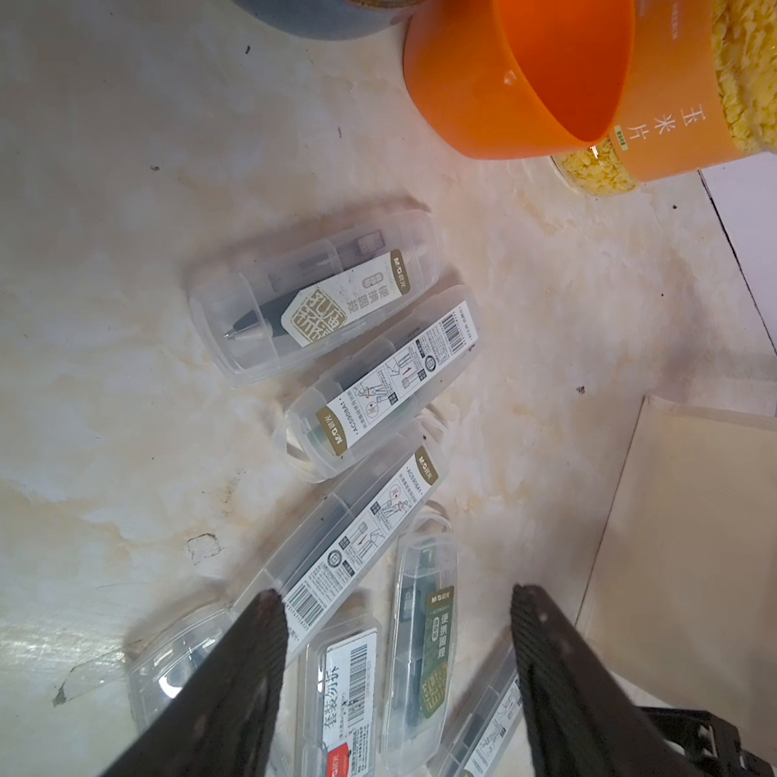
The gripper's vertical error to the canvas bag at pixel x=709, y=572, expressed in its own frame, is 0.199m down.
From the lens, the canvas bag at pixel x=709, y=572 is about 0.344m away.
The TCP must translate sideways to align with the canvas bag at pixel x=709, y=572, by 0.250m right.
